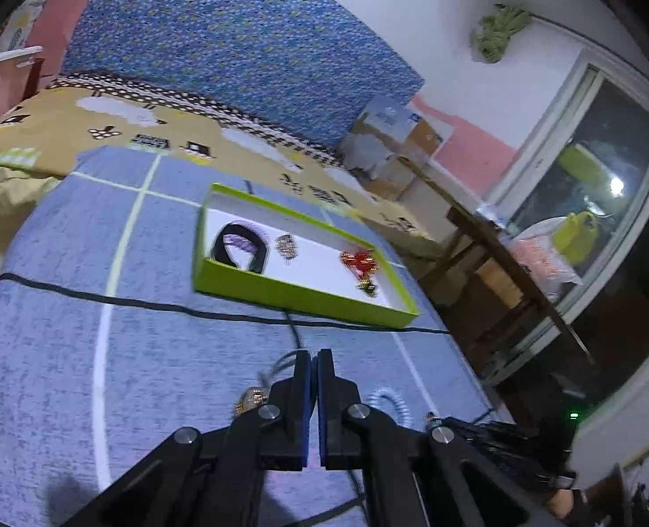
How big is the depth gap between the surface at (489, 362) and the surface at (488, 234)? I need it in m. Return JSON.
Answer: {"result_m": 0.629}
Depth to the surface at (276, 328), please. I need it in m. Return JSON.
Answer: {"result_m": 0.225}
What is the depth value of the surface at (202, 89)? I need it in m. Return JSON.
Answer: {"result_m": 1.017}
The surface at (488, 234) and the surface at (462, 330): distance? I need it in m. Return JSON.
Answer: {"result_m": 0.897}
What's the camera depth reading for the surface at (495, 154)? I need it in m. Return JSON.
Answer: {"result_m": 1.242}
Is it more than 0.7 metres from the camera to the surface at (462, 330)? Return JSON.
Answer: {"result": true}
